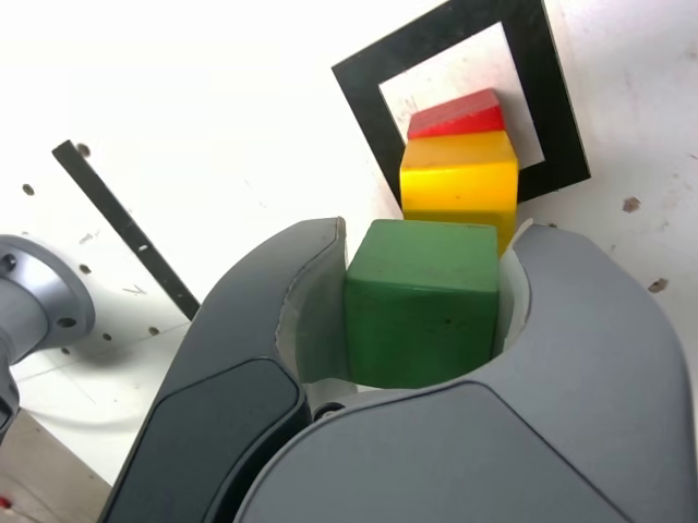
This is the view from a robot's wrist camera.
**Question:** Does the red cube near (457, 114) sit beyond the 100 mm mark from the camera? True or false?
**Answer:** True.

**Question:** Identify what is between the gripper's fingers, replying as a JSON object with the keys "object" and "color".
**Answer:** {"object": "block", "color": "green"}

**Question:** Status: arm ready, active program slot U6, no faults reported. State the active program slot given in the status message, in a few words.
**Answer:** Program slot U6

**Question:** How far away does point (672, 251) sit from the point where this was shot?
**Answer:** 226 mm.

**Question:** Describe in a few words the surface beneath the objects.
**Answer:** A scuffed white tabletop with holes

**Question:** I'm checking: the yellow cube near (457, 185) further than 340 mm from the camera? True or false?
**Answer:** False.

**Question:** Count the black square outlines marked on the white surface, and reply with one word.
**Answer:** One

